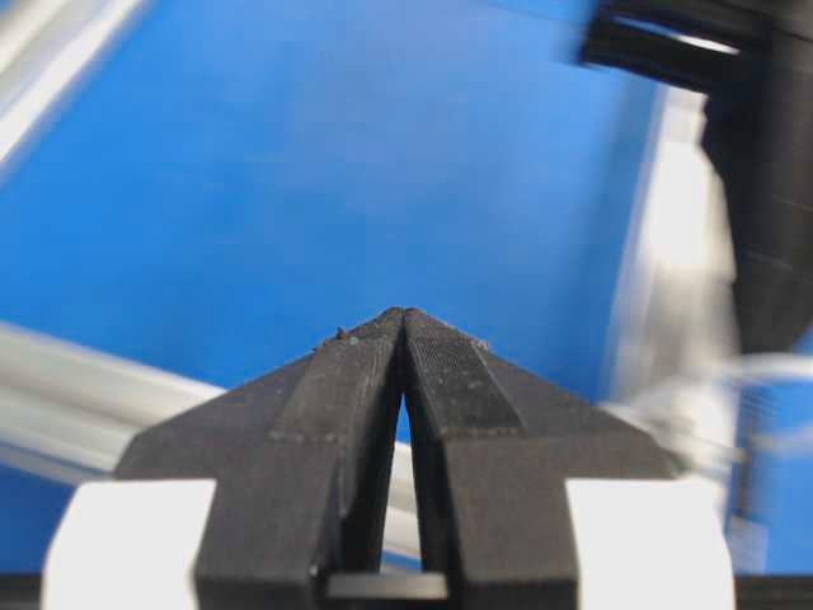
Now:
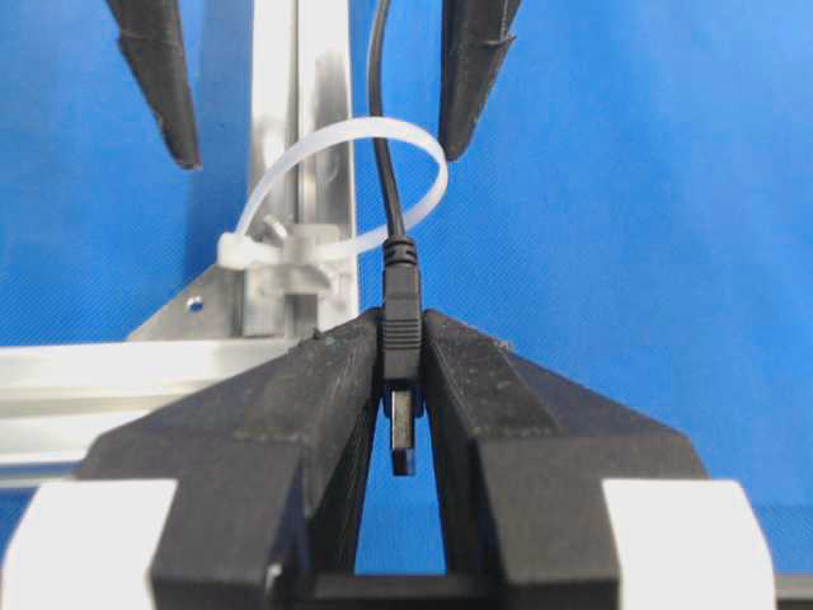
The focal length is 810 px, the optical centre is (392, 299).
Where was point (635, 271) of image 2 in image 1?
out of view
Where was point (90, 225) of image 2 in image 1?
hidden
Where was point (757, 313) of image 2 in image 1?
out of view
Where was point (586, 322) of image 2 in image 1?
out of view
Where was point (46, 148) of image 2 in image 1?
[422, 265]
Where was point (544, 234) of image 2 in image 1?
out of view
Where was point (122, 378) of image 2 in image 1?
hidden
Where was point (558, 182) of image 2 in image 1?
out of view
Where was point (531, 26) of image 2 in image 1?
out of view
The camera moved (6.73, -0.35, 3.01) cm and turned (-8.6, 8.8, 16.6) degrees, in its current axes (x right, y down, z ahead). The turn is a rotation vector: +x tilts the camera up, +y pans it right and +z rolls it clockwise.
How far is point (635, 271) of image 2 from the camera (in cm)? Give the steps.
In image 1: out of view, so can't triangulate
Depth by eye ≈ 24.6 cm
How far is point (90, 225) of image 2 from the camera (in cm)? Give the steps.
In image 1: hidden, so can't triangulate
Depth by eye ≈ 24.6 cm
